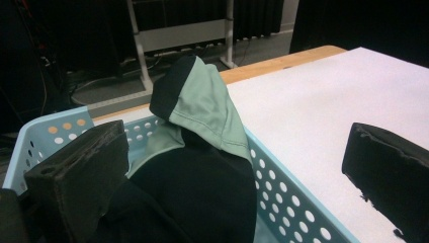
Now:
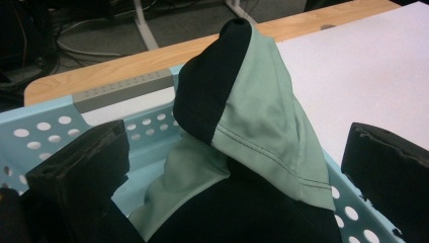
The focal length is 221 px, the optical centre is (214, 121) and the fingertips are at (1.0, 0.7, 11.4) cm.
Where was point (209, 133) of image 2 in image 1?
[168, 114]
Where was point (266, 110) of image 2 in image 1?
[200, 99]
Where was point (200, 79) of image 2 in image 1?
[164, 85]
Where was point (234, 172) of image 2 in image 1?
[186, 141]
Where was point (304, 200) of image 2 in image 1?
[224, 149]
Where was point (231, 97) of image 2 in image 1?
[181, 93]
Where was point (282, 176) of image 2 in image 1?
[209, 134]
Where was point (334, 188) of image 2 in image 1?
[253, 152]
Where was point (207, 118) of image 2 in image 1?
[167, 106]
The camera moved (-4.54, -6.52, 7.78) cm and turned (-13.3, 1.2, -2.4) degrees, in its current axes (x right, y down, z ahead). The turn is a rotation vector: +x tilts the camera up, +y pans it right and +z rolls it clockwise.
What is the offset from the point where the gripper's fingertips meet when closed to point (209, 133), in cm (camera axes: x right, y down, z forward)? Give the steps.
Same point in image 1: (168, 114)
Lens distortion: small
Corrected for the turn = (168, 114) rotated by (13.3, -1.2, 2.4) degrees = (163, 59)
Disparity in y = 59 - 133 = -74 px
Pixels from centre = 59 - 121 = -62 px
Depth = (focal length * move down - pixels from centre * move ahead) / disparity = (221 * (-6.52) - (-62) * 7.78) / (-74) = (-1440.92 - (-482.36)) / (-74) = -958.56 / (-74) = 13.0 cm
Right of the camera = (x - centre x) * depth / focal length = (209 - 214) * 13.0 / 221 = -0.3 cm
Down from the camera = (y - centre y) * depth / focal length = (133 - 121) * 13.0 / 221 = 0.7 cm
From the fingertips = (right, down, depth) - fingertips = (-0.3, 0.7, 13.0) - (1.0, 0.7, 11.4) = (-1.3, 0.0, 1.6) cm
Between the fingers? no
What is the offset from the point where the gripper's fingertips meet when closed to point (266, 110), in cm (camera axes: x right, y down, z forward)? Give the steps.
Same point in image 1: (200, 99)
Lens distortion: small
Corrected for the turn = (200, 99) rotated by (13.3, -1.2, 2.4) degrees = (197, 44)
Disparity in x = 197 - 266 = -69 px
Pixels from centre = 197 - 214 = -17 px
Depth = (focal length * move right - pixels from centre * move ahead) / disparity = (221 * (-4.54) - (-17) * 7.78) / (-69) = (-1003.34 - (-132.26)) / (-69) = -871.08 / (-69) = 12.6 cm
Right of the camera = (x - centre x) * depth / focal length = (266 - 214) * 12.6 / 221 = 3.0 cm
Down from the camera = (y - centre y) * depth / focal length = (110 - 121) * 12.6 / 221 = -0.6 cm
From the fingertips = (right, down, depth) - fingertips = (3.0, -0.6, 12.6) - (1.0, 0.7, 11.4) = (2.0, -1.3, 1.2) cm
Between the fingers? no
